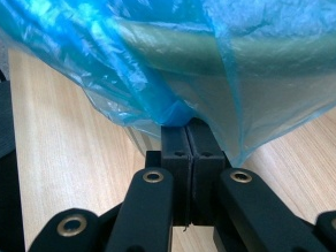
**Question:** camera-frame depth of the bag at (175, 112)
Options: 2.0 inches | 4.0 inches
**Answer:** 4.0 inches

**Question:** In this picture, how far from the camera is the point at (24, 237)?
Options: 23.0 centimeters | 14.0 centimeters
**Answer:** 23.0 centimeters

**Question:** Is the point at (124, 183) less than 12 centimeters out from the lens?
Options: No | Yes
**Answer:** No

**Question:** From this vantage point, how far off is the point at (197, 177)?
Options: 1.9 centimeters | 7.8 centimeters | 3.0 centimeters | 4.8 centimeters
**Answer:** 7.8 centimeters

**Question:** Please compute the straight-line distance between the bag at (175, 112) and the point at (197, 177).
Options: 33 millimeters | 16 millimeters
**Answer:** 33 millimeters

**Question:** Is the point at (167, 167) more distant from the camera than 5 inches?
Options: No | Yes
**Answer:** No

